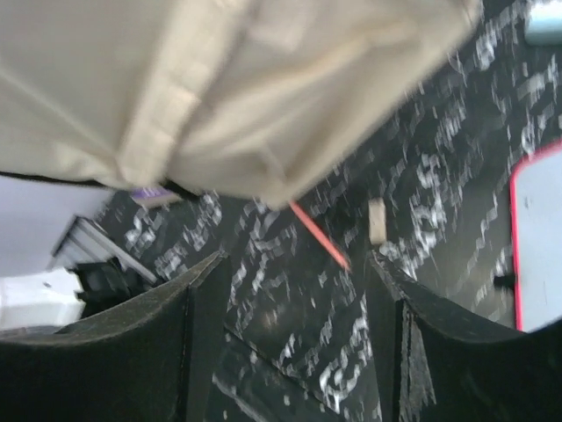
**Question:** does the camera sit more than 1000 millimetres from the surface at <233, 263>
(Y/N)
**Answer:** N

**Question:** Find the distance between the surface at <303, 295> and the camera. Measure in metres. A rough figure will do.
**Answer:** 0.53 metres, roughly.

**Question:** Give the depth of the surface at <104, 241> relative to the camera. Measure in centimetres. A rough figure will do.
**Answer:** It's about 77 centimetres away.

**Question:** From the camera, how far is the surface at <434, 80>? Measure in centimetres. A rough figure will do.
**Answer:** 54 centimetres, roughly.

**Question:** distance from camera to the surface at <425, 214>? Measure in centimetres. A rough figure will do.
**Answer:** About 48 centimetres.

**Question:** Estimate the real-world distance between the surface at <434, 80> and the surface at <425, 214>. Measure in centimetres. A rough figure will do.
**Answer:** 21 centimetres

